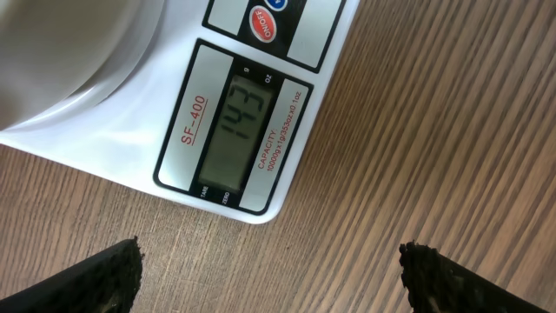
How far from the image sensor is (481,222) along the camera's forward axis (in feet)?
0.531

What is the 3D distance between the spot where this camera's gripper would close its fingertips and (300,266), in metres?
0.073

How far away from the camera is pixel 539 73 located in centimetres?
15.1

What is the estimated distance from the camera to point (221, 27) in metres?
0.121

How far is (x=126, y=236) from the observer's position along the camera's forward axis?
0.504 ft

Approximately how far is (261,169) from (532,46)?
158 millimetres

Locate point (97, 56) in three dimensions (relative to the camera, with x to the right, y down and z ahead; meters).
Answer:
(-0.058, -0.032, 0.089)

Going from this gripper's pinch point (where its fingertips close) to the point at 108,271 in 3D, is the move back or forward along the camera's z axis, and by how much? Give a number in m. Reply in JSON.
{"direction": "back", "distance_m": 0.017}

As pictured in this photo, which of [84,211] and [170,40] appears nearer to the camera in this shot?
[170,40]

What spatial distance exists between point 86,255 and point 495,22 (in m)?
0.253

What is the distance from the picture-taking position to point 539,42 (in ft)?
0.488

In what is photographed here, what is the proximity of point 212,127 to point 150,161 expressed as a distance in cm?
3.2

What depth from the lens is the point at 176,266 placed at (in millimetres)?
157

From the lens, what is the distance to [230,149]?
0.131 m

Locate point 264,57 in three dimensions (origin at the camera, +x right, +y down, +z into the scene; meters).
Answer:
(-0.007, -0.045, 0.126)

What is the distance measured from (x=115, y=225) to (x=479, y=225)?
0.674 ft

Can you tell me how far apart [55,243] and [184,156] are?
9.6 cm

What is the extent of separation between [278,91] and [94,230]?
125mm

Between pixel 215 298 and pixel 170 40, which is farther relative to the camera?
pixel 215 298

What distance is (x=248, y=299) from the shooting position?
0.162m

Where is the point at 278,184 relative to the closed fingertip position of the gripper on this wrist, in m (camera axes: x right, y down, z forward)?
(0.001, -0.020, 0.042)

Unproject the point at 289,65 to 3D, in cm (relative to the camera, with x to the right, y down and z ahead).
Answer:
(0.5, -4.2, 12.8)

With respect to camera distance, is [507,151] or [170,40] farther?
[507,151]

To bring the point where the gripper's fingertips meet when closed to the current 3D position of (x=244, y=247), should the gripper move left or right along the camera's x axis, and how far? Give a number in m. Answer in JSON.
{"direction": "left", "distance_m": 0.018}

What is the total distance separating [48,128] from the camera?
0.121m
